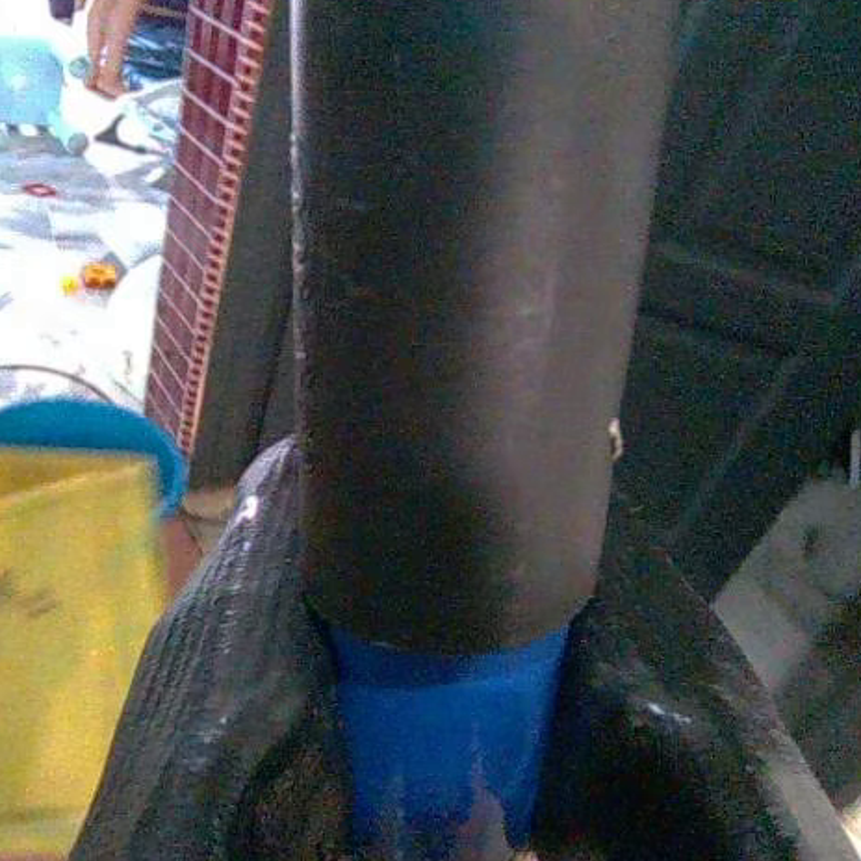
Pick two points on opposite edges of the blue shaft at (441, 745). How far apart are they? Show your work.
Actual size ≈ 1.7 cm
Edges: (347, 745), (548, 745)
Size in pixels = 548 - 347 = 201 px
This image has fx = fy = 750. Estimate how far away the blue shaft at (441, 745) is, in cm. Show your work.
Distance = focal length · actual size / size in pixels = 750 · 1.7 / 201 = 6.3 cm
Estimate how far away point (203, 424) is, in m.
1.131
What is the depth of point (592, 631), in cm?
6.1
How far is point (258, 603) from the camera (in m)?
0.062
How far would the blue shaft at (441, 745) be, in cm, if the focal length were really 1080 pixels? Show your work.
Distance = focal length · actual size / size in pixels = 1080 · 1.7 / 201 = 9.1 cm
